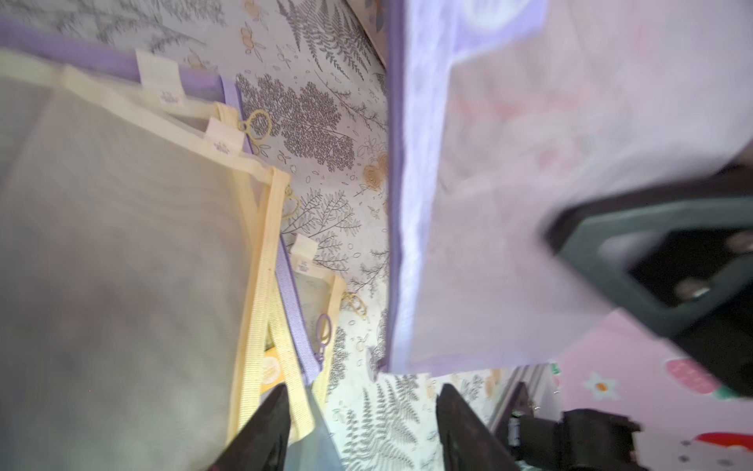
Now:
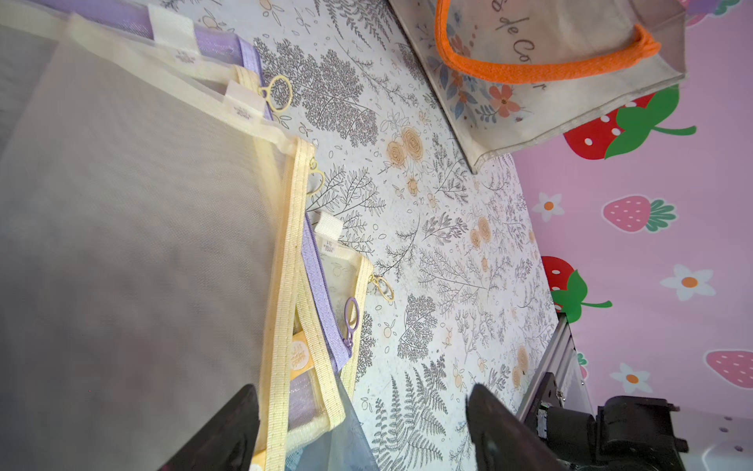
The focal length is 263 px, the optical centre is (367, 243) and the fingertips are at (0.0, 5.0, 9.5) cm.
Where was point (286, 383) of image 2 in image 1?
[256, 396]
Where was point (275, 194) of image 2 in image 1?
[251, 221]
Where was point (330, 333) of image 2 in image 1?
[302, 349]
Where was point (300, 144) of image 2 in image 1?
[276, 174]
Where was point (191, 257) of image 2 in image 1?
[173, 279]
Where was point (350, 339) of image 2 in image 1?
[321, 354]
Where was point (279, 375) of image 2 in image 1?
[249, 388]
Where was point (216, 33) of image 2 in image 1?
[199, 73]
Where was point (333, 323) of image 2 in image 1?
[305, 339]
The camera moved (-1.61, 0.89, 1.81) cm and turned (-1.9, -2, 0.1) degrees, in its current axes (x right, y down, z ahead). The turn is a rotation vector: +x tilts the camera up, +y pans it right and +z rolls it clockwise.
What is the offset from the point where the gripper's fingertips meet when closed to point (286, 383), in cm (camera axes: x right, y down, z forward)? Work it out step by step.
Same point in image 1: (256, 396)
Lens distortion: small
With the camera's turn undone = (256, 396) rotated by (1.9, 2, -0.1) degrees = (269, 383)
Parallax in x = 269 - 286 = -17 px
Pixels from centre = 269 - 367 = -98 px
Depth = (focal length * move right - pixels from centre * move ahead) / parallax = (263 * (-1.61) - (-98) * 1.81) / (-17) = (-423.43 - (-177.38)) / (-17) = -246.05 / (-17) = 14.5 cm
Right of the camera: about -4.5 cm
Down from the camera: about 7.1 cm
Offset = (right, down, depth) - fingertips = (-4.5, 7.1, 14.5) - (0.0, 5.0, 9.5) = (-4.5, 2.1, 5.0) cm
Between the fingers? no
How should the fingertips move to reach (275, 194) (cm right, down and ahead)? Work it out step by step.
Same point in image 1: (251, 221)
Lens distortion: small, but non-square pixels can throw off triangulation
Depth by eye: about 18.9 cm
Right of the camera: about -6.6 cm
Down from the camera: about -3.3 cm
Offset = (right, down, depth) - fingertips = (-6.6, -3.3, 18.9) - (0.0, 5.0, 9.5) = (-6.6, -8.3, 9.4) cm
Between the fingers? no
